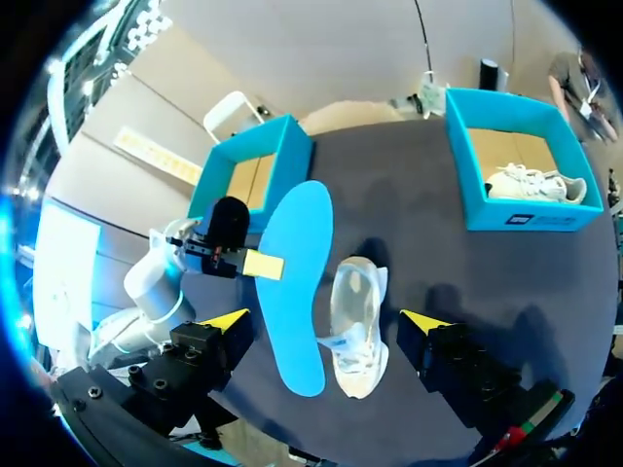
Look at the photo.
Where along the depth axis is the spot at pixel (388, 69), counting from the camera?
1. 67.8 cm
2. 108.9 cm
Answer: 2
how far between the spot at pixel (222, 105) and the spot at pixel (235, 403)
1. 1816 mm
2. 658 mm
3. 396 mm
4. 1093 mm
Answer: 1
